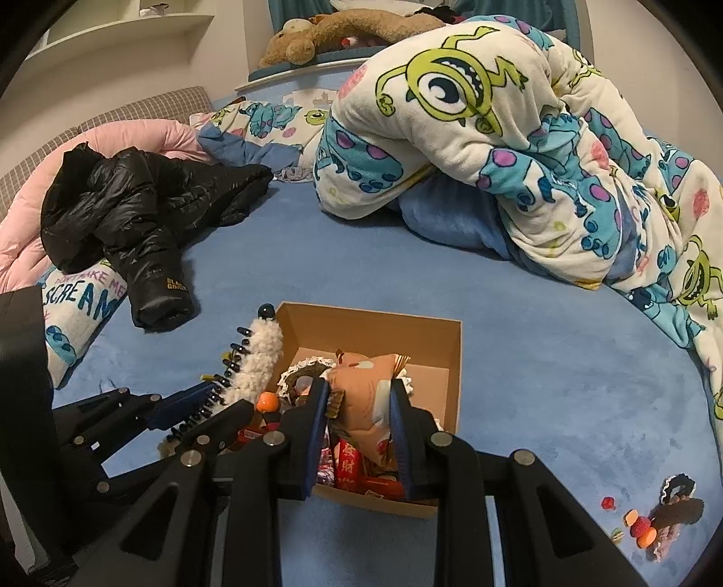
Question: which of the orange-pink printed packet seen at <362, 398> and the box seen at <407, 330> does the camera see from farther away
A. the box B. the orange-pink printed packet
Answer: A. the box

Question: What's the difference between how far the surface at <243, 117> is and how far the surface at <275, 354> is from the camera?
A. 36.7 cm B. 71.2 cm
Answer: B. 71.2 cm

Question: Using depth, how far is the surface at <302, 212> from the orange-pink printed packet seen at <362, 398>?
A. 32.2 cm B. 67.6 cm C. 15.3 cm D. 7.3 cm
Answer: B. 67.6 cm

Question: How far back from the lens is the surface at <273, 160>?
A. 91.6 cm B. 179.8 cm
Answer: A. 91.6 cm

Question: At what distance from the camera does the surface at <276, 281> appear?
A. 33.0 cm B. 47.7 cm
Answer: B. 47.7 cm

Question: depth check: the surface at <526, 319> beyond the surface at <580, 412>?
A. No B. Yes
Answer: B. Yes

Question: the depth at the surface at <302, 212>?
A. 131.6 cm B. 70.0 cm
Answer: B. 70.0 cm

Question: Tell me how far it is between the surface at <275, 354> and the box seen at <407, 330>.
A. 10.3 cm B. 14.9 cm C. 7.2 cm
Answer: B. 14.9 cm

